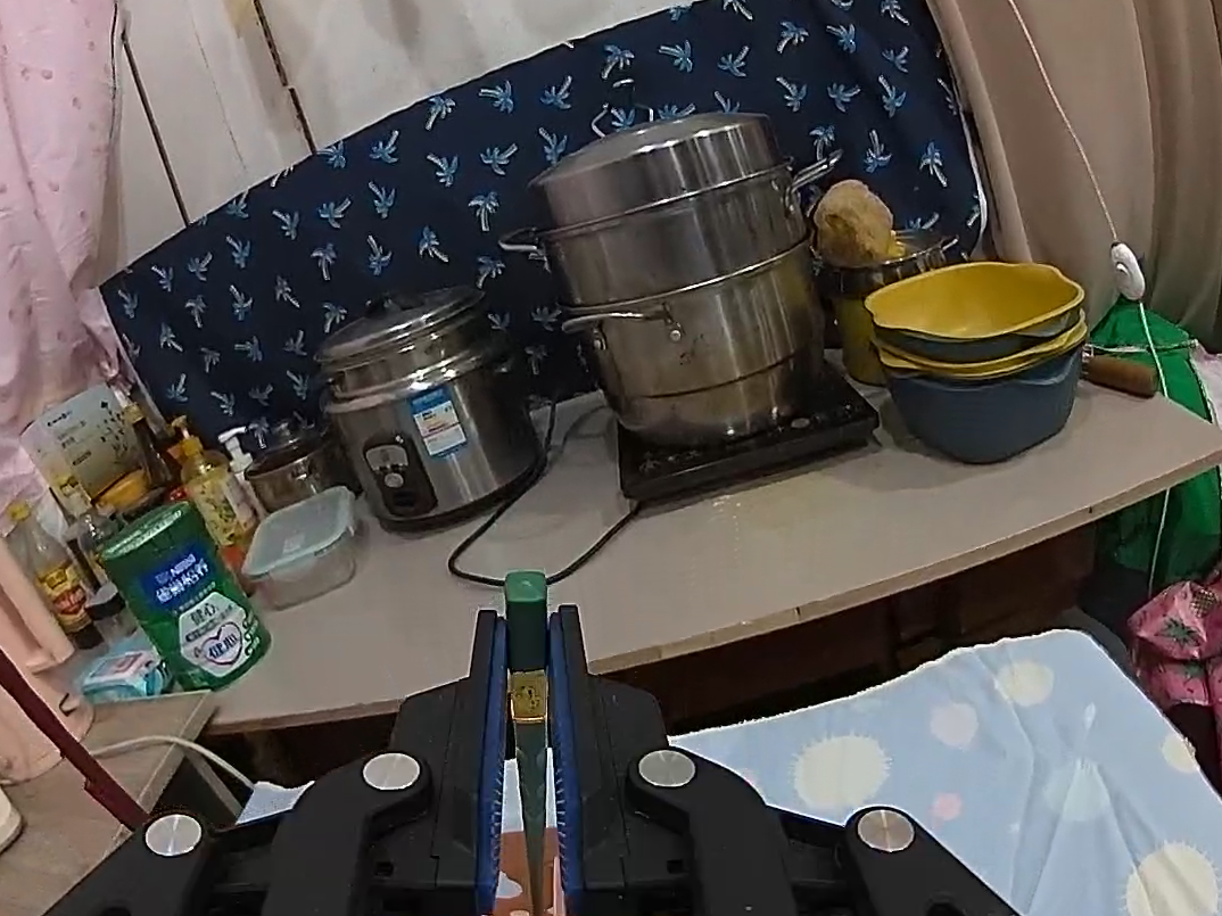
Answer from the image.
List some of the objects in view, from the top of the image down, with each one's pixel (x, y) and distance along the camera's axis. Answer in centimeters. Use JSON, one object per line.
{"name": "stainless steel steamer pot", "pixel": [617, 173], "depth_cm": 61.5}
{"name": "stainless steel steamer pot", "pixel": [699, 234], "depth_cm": 62.0}
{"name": "yellow plastic basin", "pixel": [971, 311], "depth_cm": 65.6}
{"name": "stainless steel steamer pot", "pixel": [736, 354], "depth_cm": 66.5}
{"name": "silver rice cooker", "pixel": [426, 401], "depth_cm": 81.0}
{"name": "blue plastic basin", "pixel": [997, 419], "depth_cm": 54.2}
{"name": "sauce bottle", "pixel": [158, 470], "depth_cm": 103.0}
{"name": "clear plastic container", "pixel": [303, 551], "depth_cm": 79.8}
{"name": "green milk powder bag", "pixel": [166, 567], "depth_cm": 64.2}
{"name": "sauce bottle", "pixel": [52, 567], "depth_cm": 88.4}

